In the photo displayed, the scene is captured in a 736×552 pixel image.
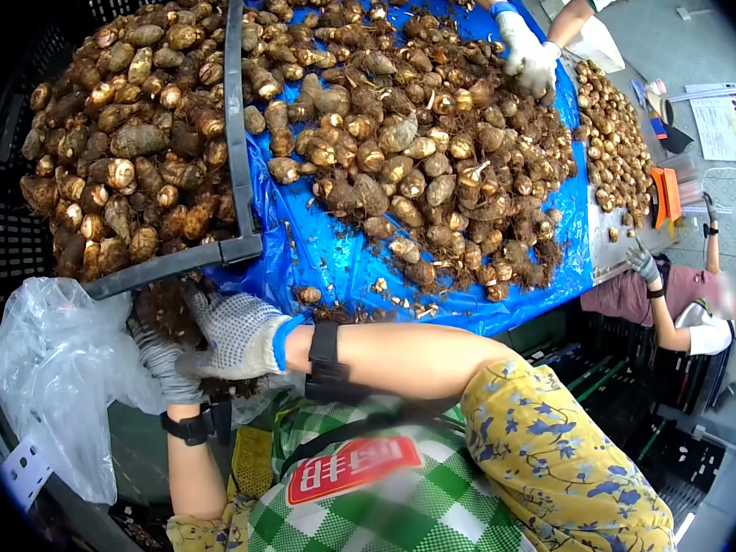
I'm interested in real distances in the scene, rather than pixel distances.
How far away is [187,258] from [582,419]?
0.318 m

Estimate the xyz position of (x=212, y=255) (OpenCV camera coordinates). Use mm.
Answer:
(-116, -16, 187)

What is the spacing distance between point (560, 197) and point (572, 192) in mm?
63

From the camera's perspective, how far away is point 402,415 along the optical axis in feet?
1.047

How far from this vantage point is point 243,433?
110.6 centimetres

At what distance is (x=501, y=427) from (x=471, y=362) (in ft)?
0.259

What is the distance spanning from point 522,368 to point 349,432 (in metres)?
0.214

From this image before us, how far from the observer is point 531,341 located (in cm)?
158.3

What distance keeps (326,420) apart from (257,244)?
24.5 cm

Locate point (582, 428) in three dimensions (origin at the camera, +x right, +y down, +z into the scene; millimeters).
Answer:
(150, 108, 133)

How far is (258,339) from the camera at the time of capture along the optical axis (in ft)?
0.824

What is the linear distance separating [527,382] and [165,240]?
0.453 m

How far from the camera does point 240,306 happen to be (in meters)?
0.272

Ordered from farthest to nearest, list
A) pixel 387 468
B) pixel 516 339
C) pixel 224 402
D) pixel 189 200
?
pixel 516 339 → pixel 189 200 → pixel 224 402 → pixel 387 468

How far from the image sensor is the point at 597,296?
0.890 metres

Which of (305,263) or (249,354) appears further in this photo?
(305,263)

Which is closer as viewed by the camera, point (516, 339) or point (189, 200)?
point (189, 200)

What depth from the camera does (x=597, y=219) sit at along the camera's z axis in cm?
59.9

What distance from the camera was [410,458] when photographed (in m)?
0.189

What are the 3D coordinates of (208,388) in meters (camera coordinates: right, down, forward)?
(-0.215, 0.149, 0.312)

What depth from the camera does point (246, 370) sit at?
0.803 feet

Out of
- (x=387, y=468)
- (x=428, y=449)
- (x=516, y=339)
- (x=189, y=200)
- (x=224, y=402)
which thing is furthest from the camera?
(x=516, y=339)

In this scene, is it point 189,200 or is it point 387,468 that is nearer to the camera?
point 387,468
